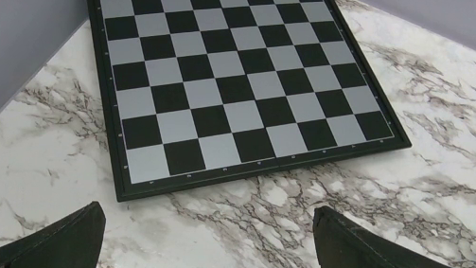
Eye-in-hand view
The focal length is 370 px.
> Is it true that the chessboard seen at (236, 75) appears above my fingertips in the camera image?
Yes.
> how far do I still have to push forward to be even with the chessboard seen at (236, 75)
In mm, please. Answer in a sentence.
The approach-axis offset between the TCP and the chessboard seen at (236, 75) is 265 millimeters.
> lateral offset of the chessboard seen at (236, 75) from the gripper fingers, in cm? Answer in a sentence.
In the left-right direction, the chessboard seen at (236, 75) is displaced from the claw by 2.1 centimeters to the right.
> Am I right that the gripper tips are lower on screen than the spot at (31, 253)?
No.
